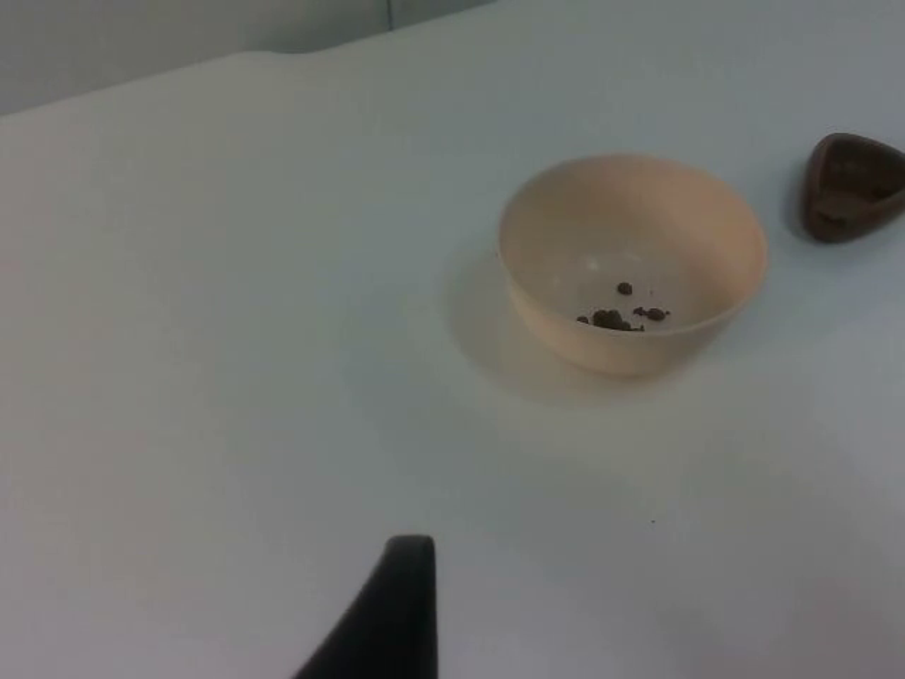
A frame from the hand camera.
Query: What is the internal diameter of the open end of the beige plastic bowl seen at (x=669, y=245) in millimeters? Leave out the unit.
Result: 137
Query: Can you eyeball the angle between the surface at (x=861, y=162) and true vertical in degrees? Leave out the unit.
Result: 45
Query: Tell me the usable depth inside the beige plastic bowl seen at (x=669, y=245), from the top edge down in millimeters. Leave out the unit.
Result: 66
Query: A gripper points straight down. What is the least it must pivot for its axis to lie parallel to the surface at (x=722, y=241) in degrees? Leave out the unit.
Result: 13
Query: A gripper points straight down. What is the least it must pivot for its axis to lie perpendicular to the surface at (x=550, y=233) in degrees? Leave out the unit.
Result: 76
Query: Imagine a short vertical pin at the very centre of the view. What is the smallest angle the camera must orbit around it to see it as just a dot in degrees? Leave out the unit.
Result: 41
